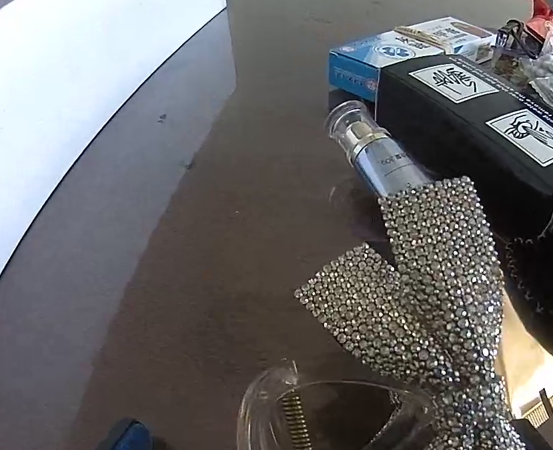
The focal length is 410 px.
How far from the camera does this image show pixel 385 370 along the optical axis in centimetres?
8.8

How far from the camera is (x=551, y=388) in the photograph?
112 mm

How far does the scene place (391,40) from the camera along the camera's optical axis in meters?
0.26

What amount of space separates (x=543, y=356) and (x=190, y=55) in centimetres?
31.8

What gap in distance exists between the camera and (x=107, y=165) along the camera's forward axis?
0.23 m

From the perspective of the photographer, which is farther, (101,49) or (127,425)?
(101,49)

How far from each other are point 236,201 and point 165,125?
89 mm

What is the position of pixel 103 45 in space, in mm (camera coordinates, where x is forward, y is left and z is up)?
(239, 116, 124)

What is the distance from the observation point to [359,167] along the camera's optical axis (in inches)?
6.97

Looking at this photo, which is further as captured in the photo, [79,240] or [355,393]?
[79,240]

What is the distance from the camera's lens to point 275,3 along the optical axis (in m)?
0.40

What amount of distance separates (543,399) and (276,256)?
11.7cm

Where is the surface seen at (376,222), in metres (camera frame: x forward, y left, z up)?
(0.169, -0.042, 0.002)

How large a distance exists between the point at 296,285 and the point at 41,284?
125 mm

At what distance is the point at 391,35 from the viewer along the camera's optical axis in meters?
0.26

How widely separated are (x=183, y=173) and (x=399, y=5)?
328 mm

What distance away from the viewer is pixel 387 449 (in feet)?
0.34

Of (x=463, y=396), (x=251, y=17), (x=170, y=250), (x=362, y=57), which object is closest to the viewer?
(x=463, y=396)

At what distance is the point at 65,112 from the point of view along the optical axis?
22.0cm

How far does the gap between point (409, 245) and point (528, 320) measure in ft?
0.27

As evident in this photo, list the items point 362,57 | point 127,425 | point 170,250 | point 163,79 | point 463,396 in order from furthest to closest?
point 163,79, point 362,57, point 170,250, point 127,425, point 463,396

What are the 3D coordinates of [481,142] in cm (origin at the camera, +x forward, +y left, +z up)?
(16.4, -9.0, 4.0)

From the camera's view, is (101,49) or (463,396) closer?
(463,396)
